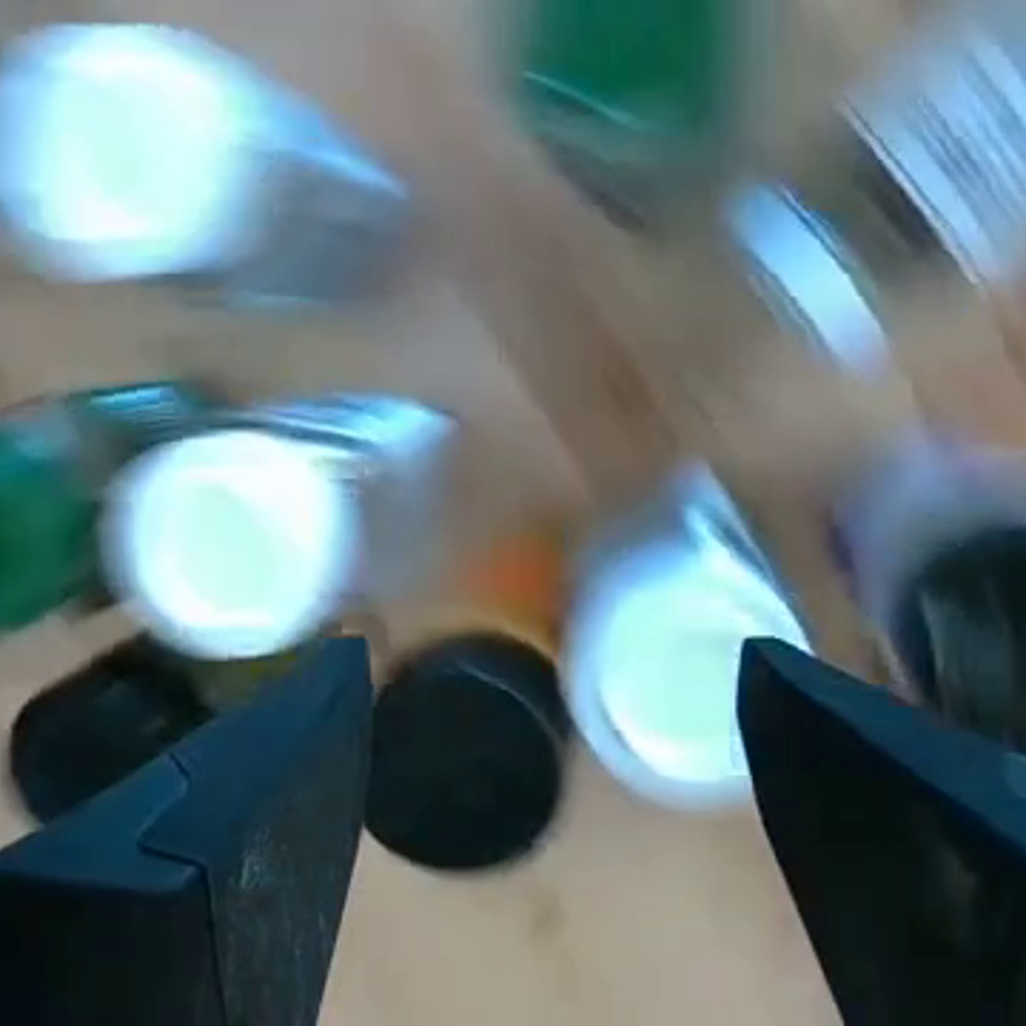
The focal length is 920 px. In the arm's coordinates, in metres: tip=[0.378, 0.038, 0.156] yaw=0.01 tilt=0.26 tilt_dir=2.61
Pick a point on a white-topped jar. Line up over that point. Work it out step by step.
White-topped jar: pixel (671, 662)
Going straight down, the gripper lands at: (633, 449)
Gap right in the image ≈ 0.014 m
Gap up in the image ≈ -0.021 m
Image right, in the arm's axes = (cos(yaw), sin(yaw)) = (cos(0.01), sin(0.01)) = (1.000, 0.010)
Image up, in the arm's axes = (-sin(yaw), cos(yaw)) = (-0.010, 1.000)
Move = gap right · image right + gap up · image up = 0.014 · (1.000, 0.010) + (-0.021) · (-0.010, 1.000) = (0.014, -0.021) m
New position = tip + move = (0.378, 0.038) + (0.014, -0.021) = (0.392, 0.017) m
Length of the move = √(0.014² + (-0.021)²) = 0.025 m
Already lined up (within 0.02 m)? 0.025 ≥ 0.02, so no
